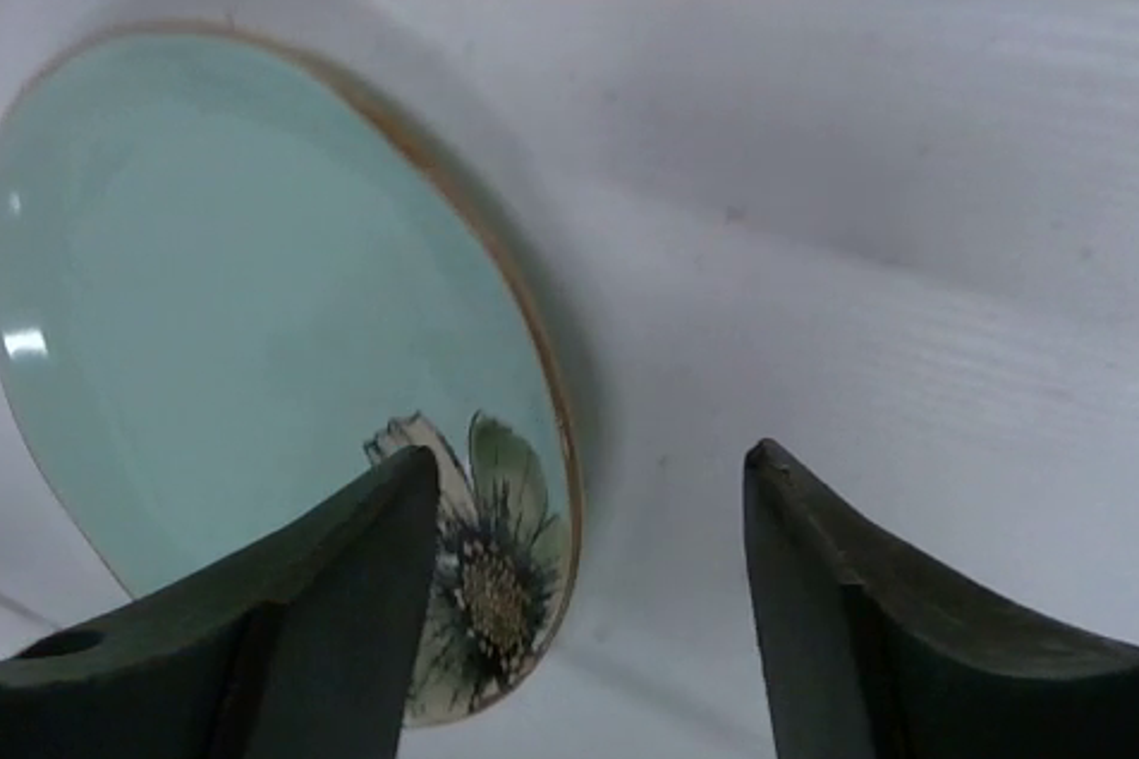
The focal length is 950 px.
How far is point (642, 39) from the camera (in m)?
0.184
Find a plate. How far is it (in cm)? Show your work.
Pixel: (242, 293)
Opposite edges: (50, 67), (514, 686)
Size in pixels = sqrt((514 - 50)^2 + (686 - 67)^2) = 774 px
Physical size ≈ 20.6 cm
Distance from the camera = focal length * physical size / size in pixels = 950 * 20.6 / 774 = 25.3 cm
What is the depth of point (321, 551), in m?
0.097
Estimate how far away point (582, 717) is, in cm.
26.6
